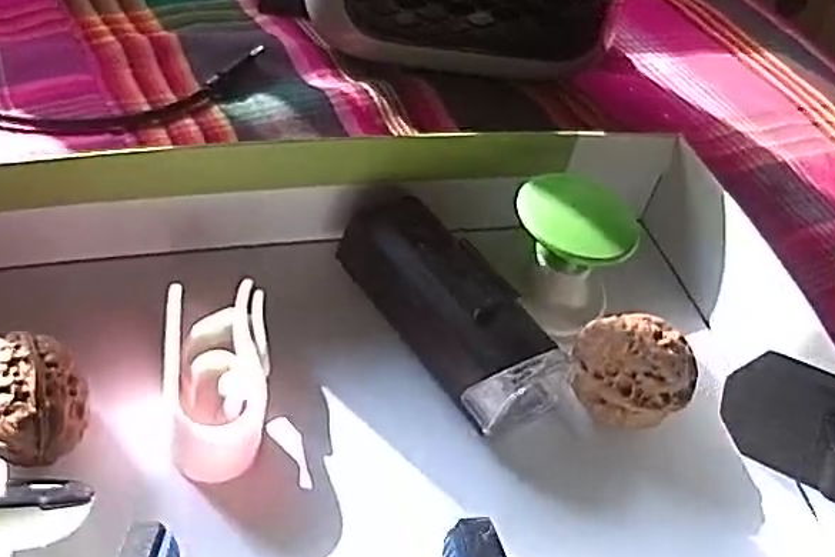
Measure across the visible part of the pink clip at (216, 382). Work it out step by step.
Actual span ≈ 3.8 cm
Endpoints: (212, 314), (222, 482)
Apparent span = √((222 - 212)² + (482 - 314)²) = 168 px
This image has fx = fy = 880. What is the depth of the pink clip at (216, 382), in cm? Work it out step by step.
Distance from the camera = focal length × actual span / apparent span = 880 × 3.8 / 168 = 19.9 cm
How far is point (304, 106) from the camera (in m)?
0.284
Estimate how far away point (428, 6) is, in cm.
28.1
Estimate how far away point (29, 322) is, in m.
0.213
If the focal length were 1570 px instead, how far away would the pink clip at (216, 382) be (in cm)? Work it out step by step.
Distance from the camera = focal length × actual span / apparent span = 1570 × 3.8 / 168 = 35.5 cm
